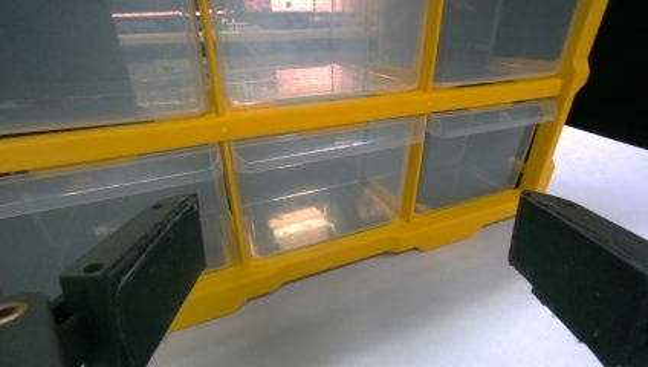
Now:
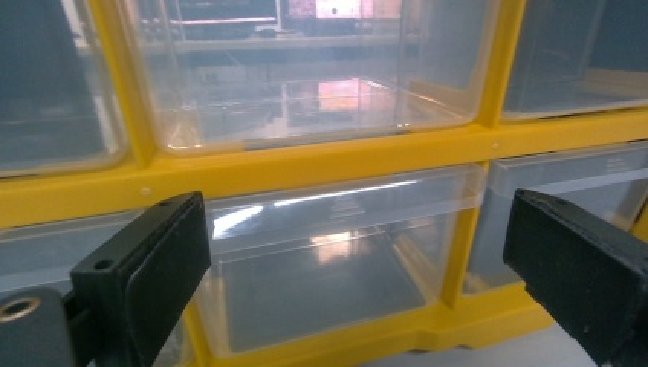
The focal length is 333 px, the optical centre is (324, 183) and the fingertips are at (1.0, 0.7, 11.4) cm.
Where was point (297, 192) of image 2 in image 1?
[309, 132]
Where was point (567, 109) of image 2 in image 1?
[474, 80]
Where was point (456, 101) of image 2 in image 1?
[404, 76]
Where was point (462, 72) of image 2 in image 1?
[407, 57]
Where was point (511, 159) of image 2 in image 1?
[440, 113]
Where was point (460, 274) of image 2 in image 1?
[413, 198]
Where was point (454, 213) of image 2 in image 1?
[408, 147]
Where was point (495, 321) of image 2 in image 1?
[439, 228]
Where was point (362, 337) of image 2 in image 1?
[350, 242]
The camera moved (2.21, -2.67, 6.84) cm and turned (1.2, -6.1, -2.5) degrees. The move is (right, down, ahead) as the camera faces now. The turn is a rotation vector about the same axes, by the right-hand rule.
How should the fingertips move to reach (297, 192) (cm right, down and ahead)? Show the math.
Match in image 1: (309, 132)
Lens distortion: small
Corrected for the turn = (309, 132) rotated by (-1.2, 6.1, 2.5) degrees = (347, 139)
Disparity in y = 139 - 192 = -53 px
Pixels from centre = 139 - 183 = -44 px
Depth = (focal length * move down - pixels from centre * move ahead) / disparity = (333 * (-2.67) - (-44) * 6.84) / (-53) = (-889.11 - (-300.96)) / (-53) = -588.15 / (-53) = 11.1 cm
Right of the camera = (x - centre x) * depth / focal length = (297 - 324) * 11.1 / 333 = -0.9 cm
Down from the camera = (y - centre y) * depth / focal length = (192 - 183) * 11.1 / 333 = 0.3 cm
From the fingertips = (right, down, depth) - fingertips = (-0.9, 0.3, 11.1) - (1.0, 0.7, 11.4) = (-1.9, -0.4, -0.3) cm
Between the fingers? yes
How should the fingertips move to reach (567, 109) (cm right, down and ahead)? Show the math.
Match in image 1: (474, 80)
Lens distortion: small
Corrected for the turn = (474, 80) rotated by (-1.2, 6.1, 2.5) degrees = (522, 90)
Disparity in x = 522 - 567 = -45 px
Pixels from centre = 522 - 324 = 198 px
Depth = (focal length * move right - pixels from centre * move ahead) / disparity = (333 * 2.21 - 198 * 6.84) / (-45) = (735.93 - 1354.32) / (-45) = -618.39 / (-45) = 13.7 cm
Right of the camera: about 10.2 cm
Down from the camera: about -3.1 cm
From the fingertips = (right, down, depth) - fingertips = (10.2, -3.1, 13.7) - (1.0, 0.7, 11.4) = (9.2, -3.8, 2.3) cm
Between the fingers? no
